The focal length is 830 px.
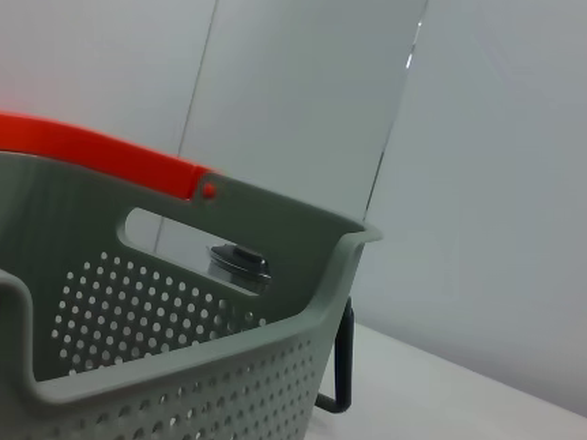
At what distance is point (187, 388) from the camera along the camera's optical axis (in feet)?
0.957

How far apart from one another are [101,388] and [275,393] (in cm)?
14.5

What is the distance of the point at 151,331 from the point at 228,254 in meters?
0.148

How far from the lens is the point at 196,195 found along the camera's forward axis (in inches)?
19.95

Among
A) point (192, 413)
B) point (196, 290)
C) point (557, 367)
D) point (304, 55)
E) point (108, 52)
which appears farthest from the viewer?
point (557, 367)

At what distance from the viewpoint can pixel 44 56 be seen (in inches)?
20.95

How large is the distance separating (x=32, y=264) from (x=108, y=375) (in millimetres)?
314

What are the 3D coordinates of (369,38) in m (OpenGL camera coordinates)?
(0.084, 0.200, -0.913)

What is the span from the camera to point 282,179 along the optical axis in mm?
845

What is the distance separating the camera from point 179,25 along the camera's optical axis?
0.637m

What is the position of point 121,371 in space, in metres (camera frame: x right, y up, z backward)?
(-0.052, -0.046, -0.250)

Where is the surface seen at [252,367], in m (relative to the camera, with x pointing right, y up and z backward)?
(-0.017, -0.060, -0.337)

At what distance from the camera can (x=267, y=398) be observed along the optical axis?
0.362 m

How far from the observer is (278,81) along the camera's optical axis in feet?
2.565

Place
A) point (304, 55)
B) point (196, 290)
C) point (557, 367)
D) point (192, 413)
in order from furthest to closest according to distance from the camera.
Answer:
point (557, 367)
point (304, 55)
point (196, 290)
point (192, 413)

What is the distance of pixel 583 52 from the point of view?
92.1 centimetres

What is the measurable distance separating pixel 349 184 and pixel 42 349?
0.509 meters

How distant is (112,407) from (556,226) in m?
0.770

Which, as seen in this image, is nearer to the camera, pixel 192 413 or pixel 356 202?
pixel 192 413

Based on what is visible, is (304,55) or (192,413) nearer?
(192,413)

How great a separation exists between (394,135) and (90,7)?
0.529m

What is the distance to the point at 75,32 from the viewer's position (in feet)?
1.800

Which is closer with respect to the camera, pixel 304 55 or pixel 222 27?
pixel 222 27
